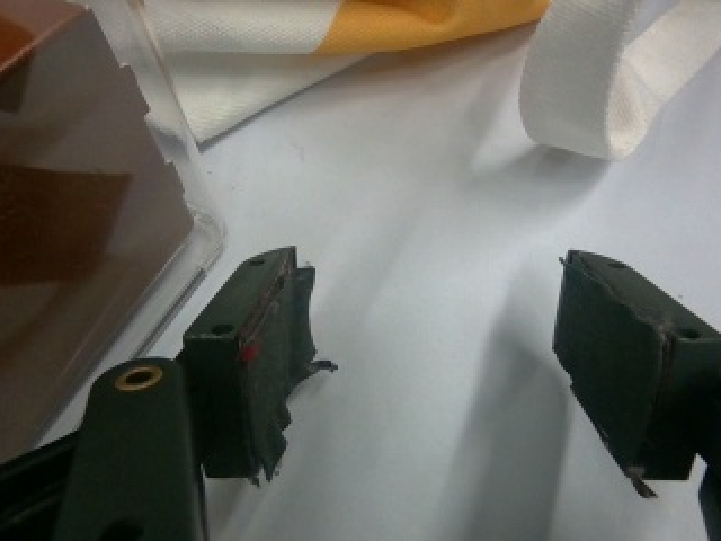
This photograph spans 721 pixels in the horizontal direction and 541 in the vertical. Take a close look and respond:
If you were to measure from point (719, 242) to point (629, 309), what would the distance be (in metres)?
0.08

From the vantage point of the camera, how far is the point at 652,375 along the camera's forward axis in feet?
0.21

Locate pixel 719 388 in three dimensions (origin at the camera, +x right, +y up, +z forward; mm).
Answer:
(48, -16, 62)

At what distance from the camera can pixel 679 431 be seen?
0.07 metres

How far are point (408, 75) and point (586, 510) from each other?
0.429 ft

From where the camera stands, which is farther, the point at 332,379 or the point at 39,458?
the point at 332,379

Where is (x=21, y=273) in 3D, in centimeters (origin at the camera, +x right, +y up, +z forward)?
(-5.2, -0.1, 7.7)

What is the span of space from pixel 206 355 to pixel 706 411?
6.7 centimetres

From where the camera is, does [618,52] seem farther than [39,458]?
Yes

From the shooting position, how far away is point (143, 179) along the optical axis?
0.309 feet

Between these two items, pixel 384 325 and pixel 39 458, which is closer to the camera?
pixel 39 458

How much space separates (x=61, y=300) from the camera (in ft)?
0.28

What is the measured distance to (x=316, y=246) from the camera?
0.12 meters

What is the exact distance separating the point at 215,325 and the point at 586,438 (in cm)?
8.0

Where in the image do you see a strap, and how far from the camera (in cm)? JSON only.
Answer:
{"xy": [593, 93], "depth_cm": 11.1}

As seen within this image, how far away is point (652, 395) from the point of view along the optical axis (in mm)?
65

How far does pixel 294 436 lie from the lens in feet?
0.33

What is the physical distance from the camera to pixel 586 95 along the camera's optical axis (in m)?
0.11
